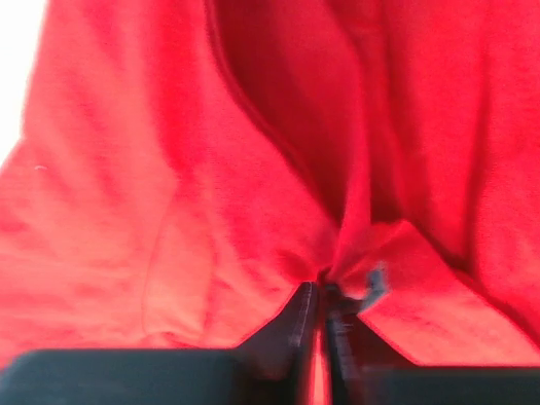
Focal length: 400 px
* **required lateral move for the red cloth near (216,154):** Left
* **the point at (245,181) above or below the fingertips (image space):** Above
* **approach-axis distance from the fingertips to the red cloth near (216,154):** 3.0 cm
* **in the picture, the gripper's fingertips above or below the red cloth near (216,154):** Below
